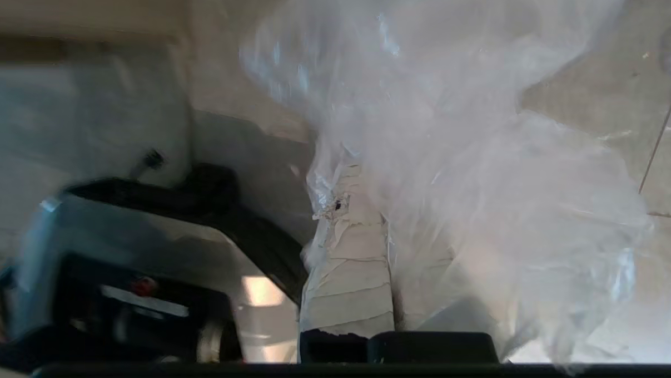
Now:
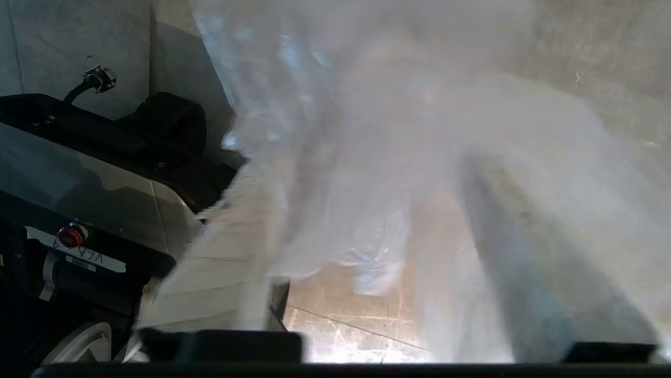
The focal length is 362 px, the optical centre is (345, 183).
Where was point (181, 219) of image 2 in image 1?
[230, 256]
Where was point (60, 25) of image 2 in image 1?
[118, 125]
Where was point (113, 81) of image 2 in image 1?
[164, 158]
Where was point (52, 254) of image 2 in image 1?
[125, 309]
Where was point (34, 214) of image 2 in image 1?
[111, 274]
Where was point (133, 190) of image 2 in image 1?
[190, 238]
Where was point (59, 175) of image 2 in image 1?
[131, 236]
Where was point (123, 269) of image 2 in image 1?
[185, 313]
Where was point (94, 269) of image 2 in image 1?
[161, 316]
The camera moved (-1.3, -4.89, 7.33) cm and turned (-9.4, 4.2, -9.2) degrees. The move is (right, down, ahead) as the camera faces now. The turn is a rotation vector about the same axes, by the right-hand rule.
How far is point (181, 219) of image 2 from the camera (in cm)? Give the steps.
Same point in image 1: (230, 256)
Lens distortion: small
Without the rotation = (230, 256) rotated by (9.4, -4.2, 9.2) degrees = (196, 175)
Shift in y = 175 - 219 = -44 px
Pixels from centre = 175 - 183 = -8 px
Depth = (focal length * move down - pixels from centre * move ahead) / shift = (362 * (-4.89) - (-8) * 7.33) / (-44) = (-1770.18 - (-58.64)) / (-44) = -1711.54 / (-44) = 38.9 cm
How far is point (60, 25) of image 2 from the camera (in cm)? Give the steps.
Same point in image 1: (118, 125)
Lens distortion: small
Without the rotation = (118, 125) rotated by (9.4, -4.2, 9.2) degrees = (85, 15)
Shift in x = 85 - 60 = 25 px
Pixels from centre = 85 - 345 = -260 px
Depth = (focal length * move right - pixels from centre * move ahead) / shift = (362 * (-1.3) - (-260) * 7.33) / 25 = (-470.6 - (-1905.8)) / 25 = 1435.2 / 25 = 57.4 cm
